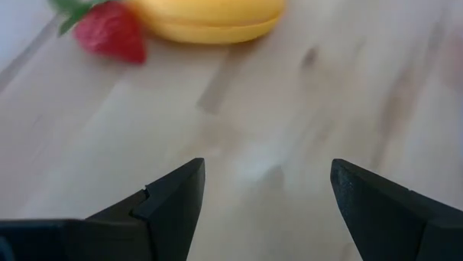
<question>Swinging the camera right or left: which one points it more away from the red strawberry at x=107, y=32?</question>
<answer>right</answer>
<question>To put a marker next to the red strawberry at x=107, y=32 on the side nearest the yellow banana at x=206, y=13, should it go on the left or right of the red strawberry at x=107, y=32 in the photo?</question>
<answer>right</answer>
